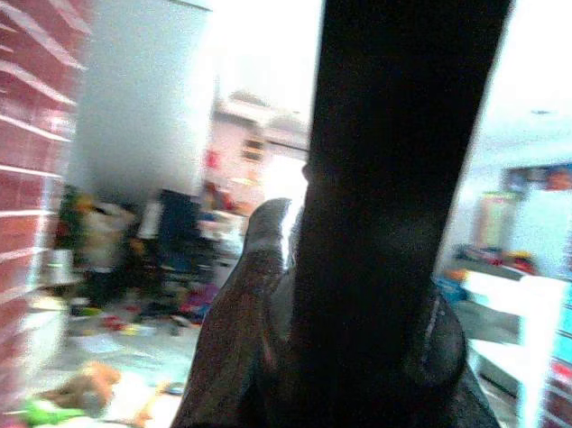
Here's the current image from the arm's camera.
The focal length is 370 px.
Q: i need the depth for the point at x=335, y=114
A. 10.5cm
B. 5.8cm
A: B. 5.8cm
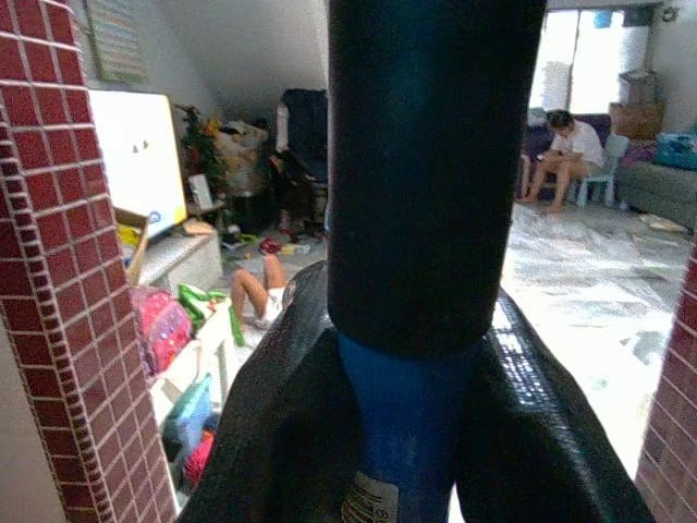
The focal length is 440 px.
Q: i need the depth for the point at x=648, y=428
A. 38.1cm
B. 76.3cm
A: B. 76.3cm
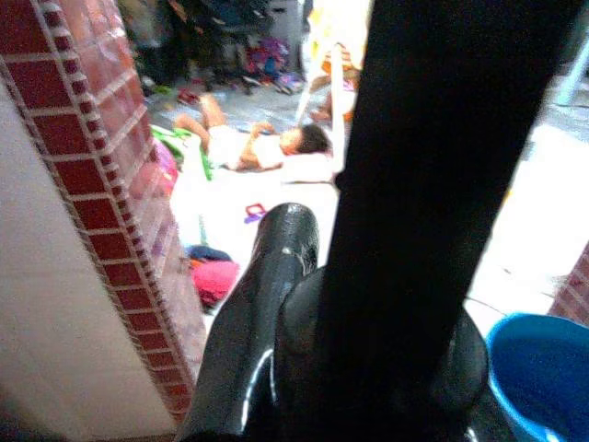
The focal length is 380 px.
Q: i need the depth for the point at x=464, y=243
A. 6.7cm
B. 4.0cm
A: A. 6.7cm
